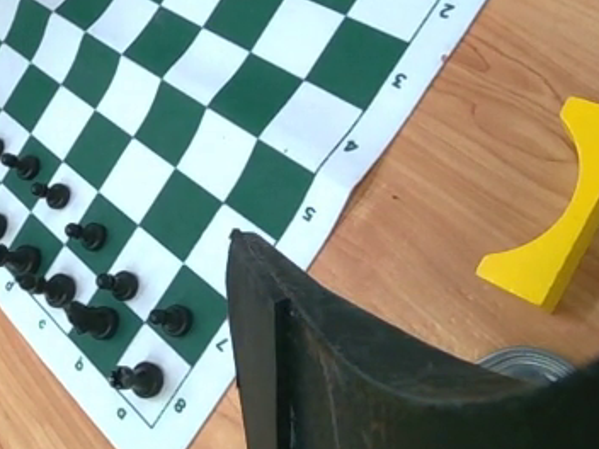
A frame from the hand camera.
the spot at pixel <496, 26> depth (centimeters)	33
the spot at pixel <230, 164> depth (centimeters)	37
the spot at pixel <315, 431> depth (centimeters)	8
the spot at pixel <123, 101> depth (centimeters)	41
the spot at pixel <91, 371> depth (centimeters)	38
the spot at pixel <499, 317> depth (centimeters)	31
